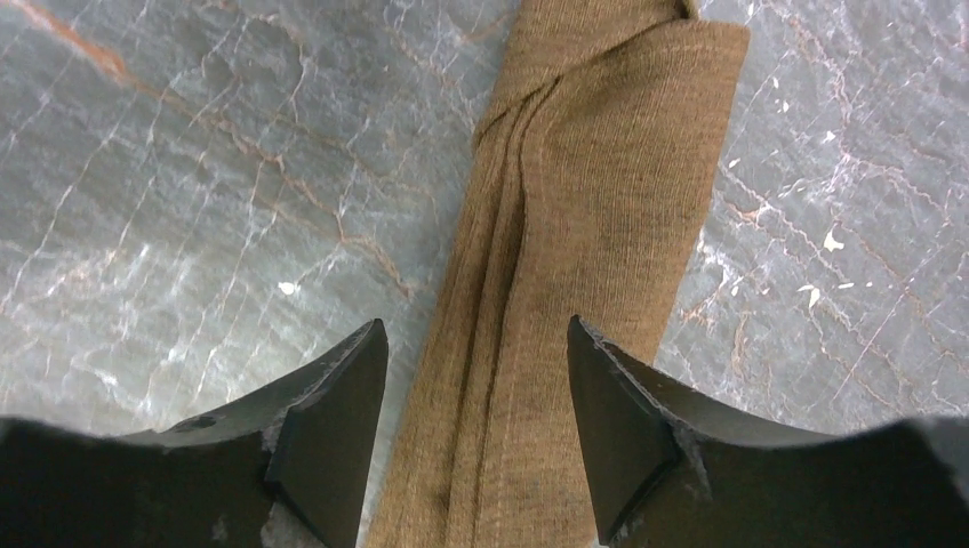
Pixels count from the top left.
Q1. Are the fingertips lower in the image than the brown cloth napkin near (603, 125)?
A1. yes

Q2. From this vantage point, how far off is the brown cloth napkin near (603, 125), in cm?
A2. 16.7

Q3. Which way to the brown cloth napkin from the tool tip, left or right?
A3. right

